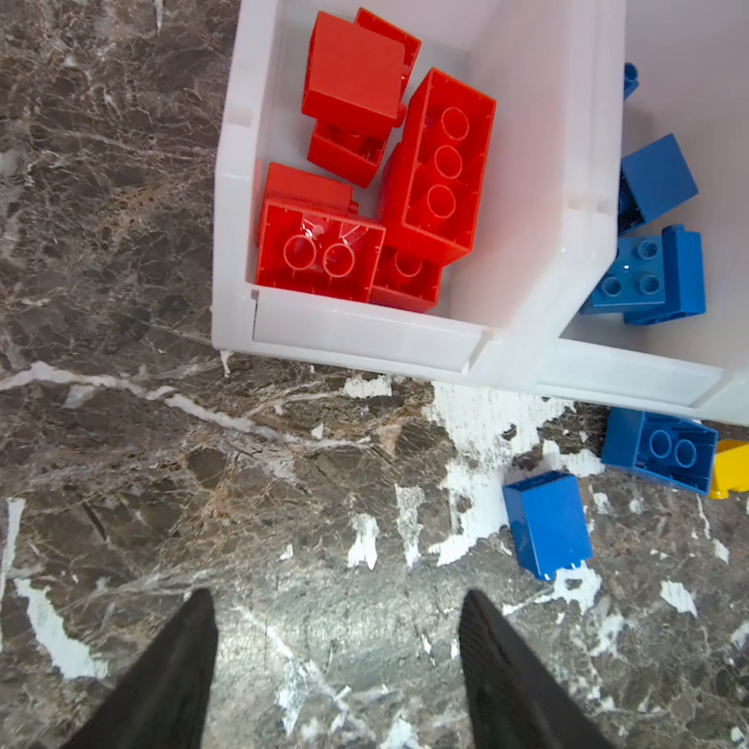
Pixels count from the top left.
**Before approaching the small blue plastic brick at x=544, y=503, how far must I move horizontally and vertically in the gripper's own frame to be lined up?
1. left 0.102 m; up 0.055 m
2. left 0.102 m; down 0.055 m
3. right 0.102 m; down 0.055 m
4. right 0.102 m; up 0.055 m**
3. right 0.102 m; down 0.055 m

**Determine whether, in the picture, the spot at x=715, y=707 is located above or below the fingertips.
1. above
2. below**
2. below

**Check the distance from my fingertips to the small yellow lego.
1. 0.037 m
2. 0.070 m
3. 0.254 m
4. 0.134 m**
3. 0.254 m

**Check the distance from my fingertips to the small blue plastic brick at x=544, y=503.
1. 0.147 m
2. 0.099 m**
1. 0.147 m

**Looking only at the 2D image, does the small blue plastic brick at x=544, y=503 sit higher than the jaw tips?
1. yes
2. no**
1. yes

